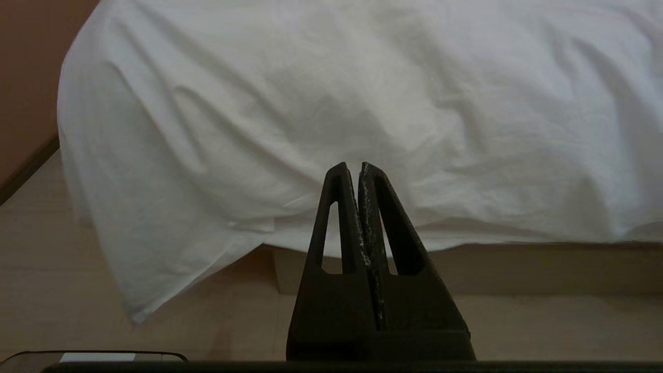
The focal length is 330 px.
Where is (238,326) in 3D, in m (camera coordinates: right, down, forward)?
(-0.202, 0.297, 0.717)

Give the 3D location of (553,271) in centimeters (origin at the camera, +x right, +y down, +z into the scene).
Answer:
(47.8, 17.8, 71.4)

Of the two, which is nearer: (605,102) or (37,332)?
(605,102)

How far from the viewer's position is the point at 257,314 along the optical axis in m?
0.74

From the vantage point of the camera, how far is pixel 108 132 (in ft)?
1.16

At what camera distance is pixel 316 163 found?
381 mm

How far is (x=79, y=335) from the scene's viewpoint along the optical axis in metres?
0.69

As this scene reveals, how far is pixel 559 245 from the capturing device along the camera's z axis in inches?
25.58

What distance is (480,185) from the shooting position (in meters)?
0.39

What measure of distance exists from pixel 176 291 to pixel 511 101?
20.34 inches

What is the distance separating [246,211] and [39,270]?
2.401ft

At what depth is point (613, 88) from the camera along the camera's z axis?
0.33m

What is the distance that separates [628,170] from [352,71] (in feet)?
1.05

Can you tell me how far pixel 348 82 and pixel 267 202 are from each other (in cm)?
17.9

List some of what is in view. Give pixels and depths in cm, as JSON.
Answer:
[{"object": "bed", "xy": [518, 267], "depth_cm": 70.0}]

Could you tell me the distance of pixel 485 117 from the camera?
346mm

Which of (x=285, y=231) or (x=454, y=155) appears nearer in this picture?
(x=454, y=155)

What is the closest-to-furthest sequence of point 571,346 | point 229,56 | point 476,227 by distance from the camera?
point 229,56 < point 476,227 < point 571,346
